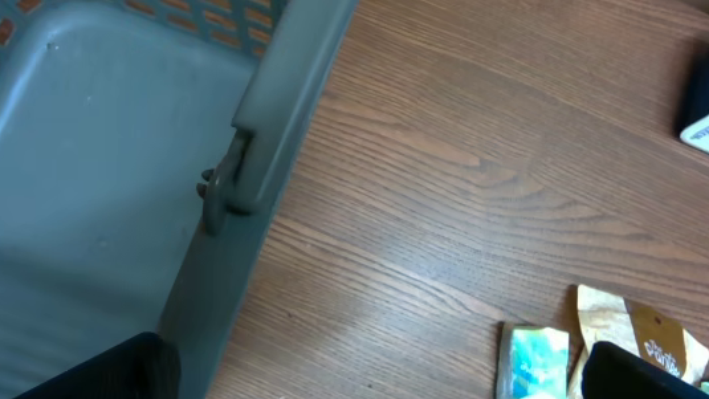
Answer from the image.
Calculate the distance from pixel <27, 184> to pixel <557, 174>. Give it in millimeters. Just the number.
450
Tell me how far into the scene pixel <626, 133> sits, measured from the camera. Give it in millimeters. Just the number.
415
How much farther off is pixel <704, 244> than pixel <27, 184>? Give it in millimeters. Just the number.
61
Is the separation between pixel <191, 68> and the camera under 500 mm?
Yes.
Estimate the real-world distance between pixel <626, 133> and pixel <704, 244>. Give it in millimeters. Just the number.
134
What's the depth of pixel <69, 267> in this frame? Give it in millimeters. Just the number.
335
From the camera's point of view, is pixel <557, 174> more than 190 mm away?
Yes.
